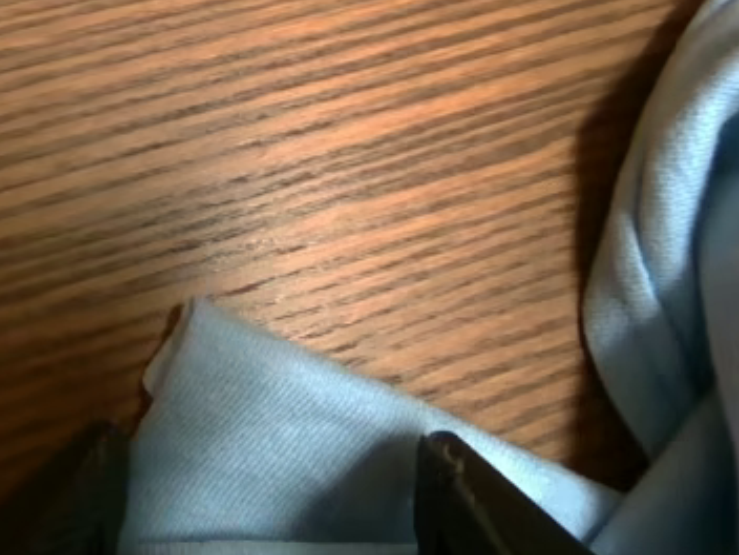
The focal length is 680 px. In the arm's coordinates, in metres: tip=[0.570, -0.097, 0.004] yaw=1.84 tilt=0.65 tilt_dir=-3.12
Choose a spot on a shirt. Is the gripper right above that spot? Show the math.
Shirt: at (294, 446)
Spot straight below the gripper: (264, 454)
Gap right in the image ≈ 0.004 m
Gap up in the image ≈ 0.001 m
Image right, in the arm's axes = (cos(yaw), sin(yaw)) = (cos(1.84), sin(1.84)) = (-0.266, 0.964)
Image up, in the arm's axes = (-sin(yaw), cos(yaw)) = (-0.964, -0.266)
Move = gap right * image right + gap up * image up = 0.004 * (-0.266, 0.964) + 0.001 * (-0.964, -0.266) = (-0.002, 0.004) m
New position = tip + move = (0.570, -0.097) + (-0.002, 0.004) = (0.568, -0.093) m
Length of the move = sqrt((-0.002)^2 + 0.004^2) = 0.004 m
Lined up (within 0.02 m)? 0.004 < 0.02, so yes
